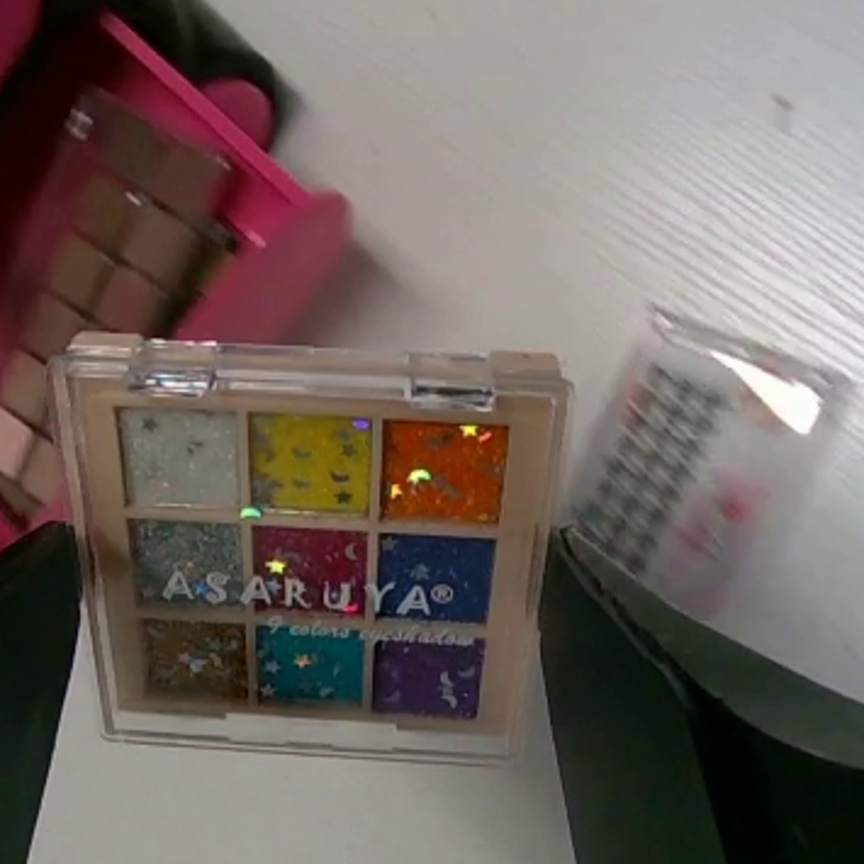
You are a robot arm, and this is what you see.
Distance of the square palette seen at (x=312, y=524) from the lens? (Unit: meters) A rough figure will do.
0.13 m
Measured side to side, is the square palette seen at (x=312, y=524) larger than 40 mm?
yep
